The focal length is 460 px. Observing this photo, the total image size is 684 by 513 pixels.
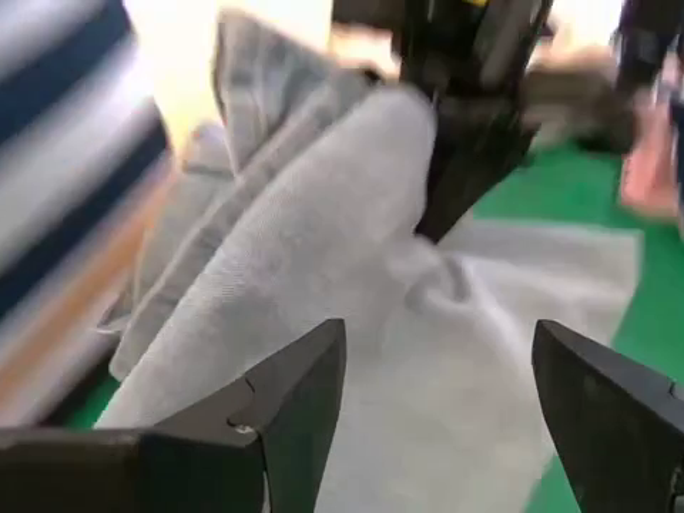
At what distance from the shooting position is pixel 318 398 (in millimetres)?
82

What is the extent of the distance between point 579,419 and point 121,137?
1.527 feet

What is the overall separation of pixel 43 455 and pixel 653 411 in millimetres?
69

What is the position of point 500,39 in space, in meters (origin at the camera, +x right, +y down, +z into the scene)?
(0.069, -0.094, 0.194)

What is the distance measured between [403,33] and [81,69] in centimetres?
31.6

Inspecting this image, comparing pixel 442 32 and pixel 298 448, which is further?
pixel 442 32

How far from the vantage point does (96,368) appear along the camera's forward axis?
440 millimetres

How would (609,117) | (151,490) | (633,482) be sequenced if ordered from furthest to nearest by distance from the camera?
(609,117)
(633,482)
(151,490)

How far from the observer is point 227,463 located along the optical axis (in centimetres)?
5.1

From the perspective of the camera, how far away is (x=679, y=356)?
37.6 centimetres

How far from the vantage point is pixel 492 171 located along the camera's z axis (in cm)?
21.8

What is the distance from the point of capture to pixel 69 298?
0.430 meters

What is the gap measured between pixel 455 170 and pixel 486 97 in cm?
3.4

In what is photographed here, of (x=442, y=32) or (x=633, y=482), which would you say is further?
(x=442, y=32)

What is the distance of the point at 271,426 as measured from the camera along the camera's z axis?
0.203 ft

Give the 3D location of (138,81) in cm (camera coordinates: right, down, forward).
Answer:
(-18.9, -16.4, 45.2)

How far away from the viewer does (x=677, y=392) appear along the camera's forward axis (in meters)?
0.064

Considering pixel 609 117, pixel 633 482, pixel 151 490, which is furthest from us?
pixel 609 117

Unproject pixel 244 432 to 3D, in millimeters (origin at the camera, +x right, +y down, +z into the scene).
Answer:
(-12, 22, 59)

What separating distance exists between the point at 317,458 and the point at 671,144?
0.557 m

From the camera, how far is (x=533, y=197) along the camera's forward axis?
0.520m

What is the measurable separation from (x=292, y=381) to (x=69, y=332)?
0.433 m

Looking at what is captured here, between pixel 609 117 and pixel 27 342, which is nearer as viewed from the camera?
pixel 609 117
